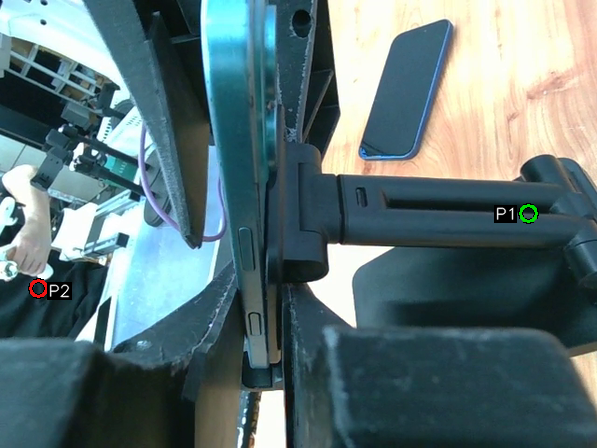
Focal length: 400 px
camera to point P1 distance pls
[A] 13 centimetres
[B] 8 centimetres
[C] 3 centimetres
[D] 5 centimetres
[A] 13 centimetres
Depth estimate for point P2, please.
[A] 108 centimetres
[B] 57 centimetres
[A] 108 centimetres
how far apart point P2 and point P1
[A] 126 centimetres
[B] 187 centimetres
[A] 126 centimetres
